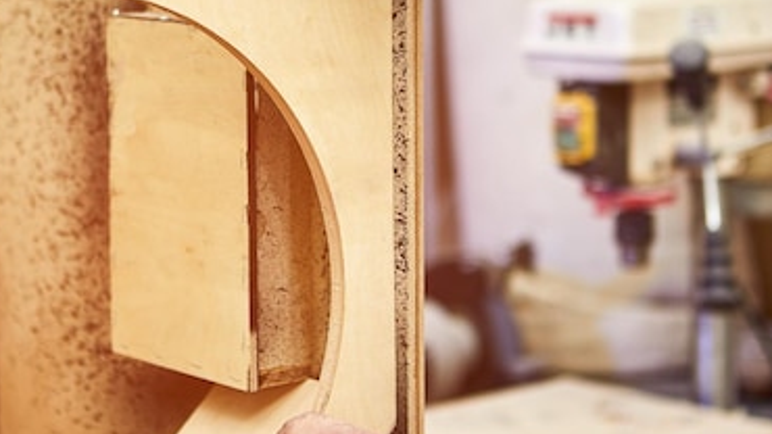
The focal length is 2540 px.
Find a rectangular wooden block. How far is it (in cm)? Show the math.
Location: (209, 213)
Opposite edges: (155, 13), (255, 389)
Span in pixels = √((255 - 155)² + (389 - 13)²) = 389 px
Real span ≈ 20.0 cm
Distance = focal length · real span / span in pixels = 2540 · 20.0 / 389 = 130.6 cm
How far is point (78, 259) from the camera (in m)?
1.443
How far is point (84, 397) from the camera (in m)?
1.445
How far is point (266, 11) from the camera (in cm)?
120.5
